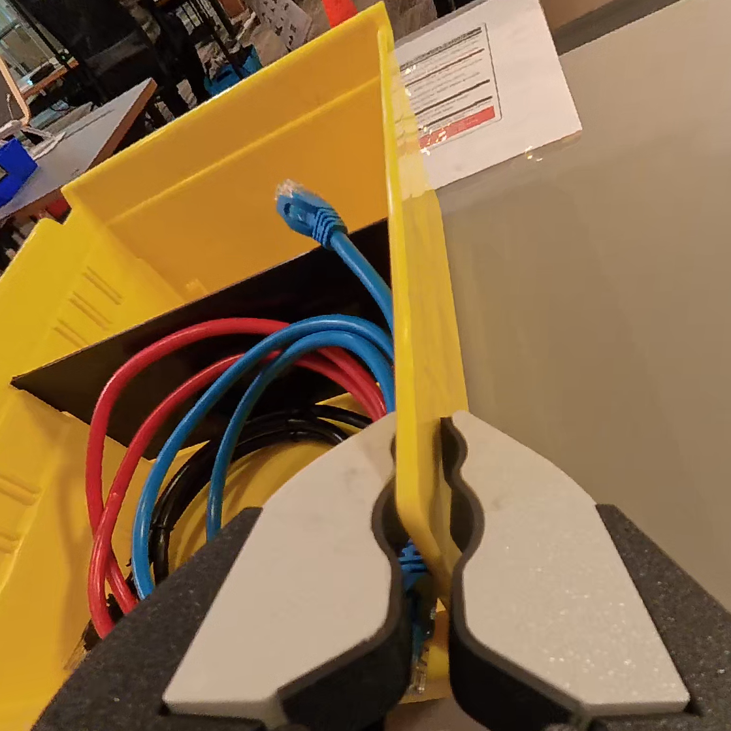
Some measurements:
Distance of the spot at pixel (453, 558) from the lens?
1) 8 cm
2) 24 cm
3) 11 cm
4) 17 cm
3
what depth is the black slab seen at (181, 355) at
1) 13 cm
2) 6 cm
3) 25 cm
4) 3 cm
3
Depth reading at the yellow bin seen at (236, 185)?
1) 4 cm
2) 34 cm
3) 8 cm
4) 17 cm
2
